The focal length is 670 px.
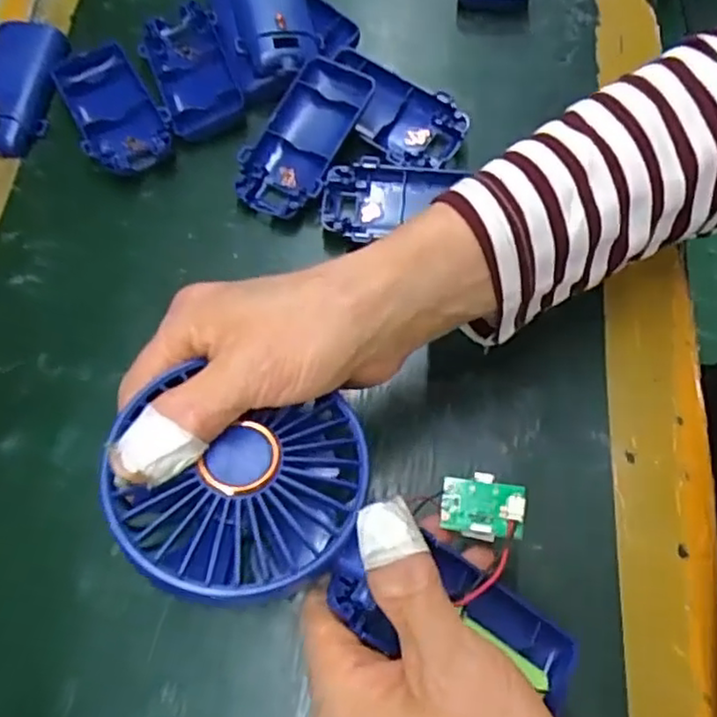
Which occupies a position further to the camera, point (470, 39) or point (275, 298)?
point (470, 39)

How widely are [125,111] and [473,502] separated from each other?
0.304 meters

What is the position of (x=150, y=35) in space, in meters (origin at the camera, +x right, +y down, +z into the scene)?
(-0.129, -0.201, 0.416)

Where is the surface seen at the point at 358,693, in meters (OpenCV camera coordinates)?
(0.000, 0.096, 0.192)

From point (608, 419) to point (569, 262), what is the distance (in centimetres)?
9.3

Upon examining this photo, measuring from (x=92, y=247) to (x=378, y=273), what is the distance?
21.0 centimetres

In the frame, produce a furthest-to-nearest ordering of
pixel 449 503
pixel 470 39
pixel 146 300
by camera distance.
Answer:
pixel 470 39 > pixel 146 300 > pixel 449 503

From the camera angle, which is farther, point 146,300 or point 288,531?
point 146,300

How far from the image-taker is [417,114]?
38.9cm

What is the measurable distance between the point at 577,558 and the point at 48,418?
26.0cm

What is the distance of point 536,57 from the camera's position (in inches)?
16.41

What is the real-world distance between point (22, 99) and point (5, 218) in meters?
0.076

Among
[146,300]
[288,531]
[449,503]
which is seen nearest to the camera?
[288,531]

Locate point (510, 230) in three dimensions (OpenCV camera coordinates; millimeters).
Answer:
(56, -47, 247)

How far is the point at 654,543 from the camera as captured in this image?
0.304 metres

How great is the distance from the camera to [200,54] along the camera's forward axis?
410 mm

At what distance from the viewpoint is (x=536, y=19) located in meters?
0.427

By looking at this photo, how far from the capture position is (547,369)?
1.099 feet

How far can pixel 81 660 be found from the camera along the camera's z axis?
0.984ft

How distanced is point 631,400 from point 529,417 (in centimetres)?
5.0

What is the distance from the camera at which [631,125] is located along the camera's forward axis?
0.261 metres

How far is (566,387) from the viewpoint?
13.08 inches

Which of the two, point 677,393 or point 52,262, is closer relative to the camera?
point 677,393
